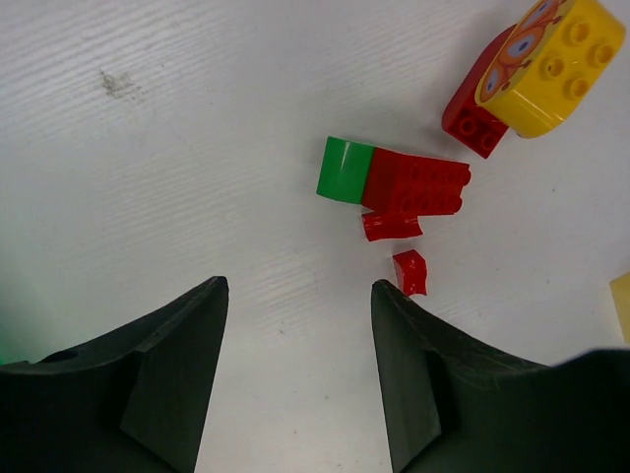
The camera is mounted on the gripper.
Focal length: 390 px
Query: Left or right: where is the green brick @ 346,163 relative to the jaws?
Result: right
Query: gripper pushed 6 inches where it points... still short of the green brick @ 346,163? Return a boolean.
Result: false
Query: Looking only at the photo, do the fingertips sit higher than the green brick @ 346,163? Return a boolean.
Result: false
